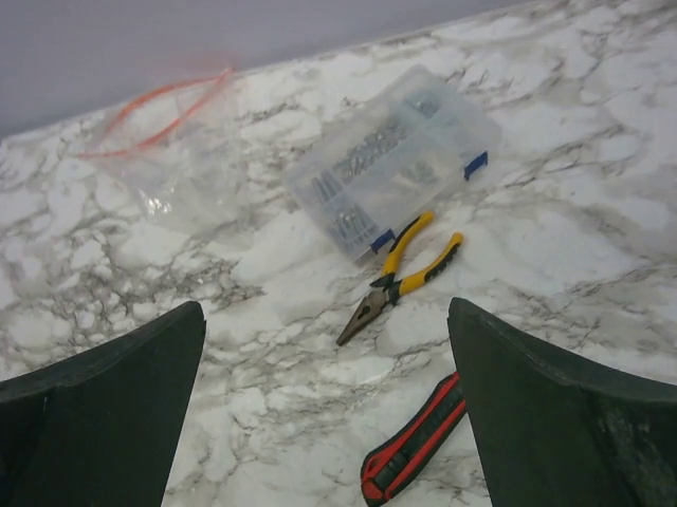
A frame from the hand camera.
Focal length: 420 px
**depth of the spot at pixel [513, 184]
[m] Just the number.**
0.422

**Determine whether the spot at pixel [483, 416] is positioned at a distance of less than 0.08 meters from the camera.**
nope

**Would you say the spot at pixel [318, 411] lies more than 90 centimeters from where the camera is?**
nope

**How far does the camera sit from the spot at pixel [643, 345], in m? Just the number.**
0.342

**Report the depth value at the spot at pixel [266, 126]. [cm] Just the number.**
55.2

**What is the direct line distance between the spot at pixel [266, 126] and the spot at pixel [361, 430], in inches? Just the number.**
15.5

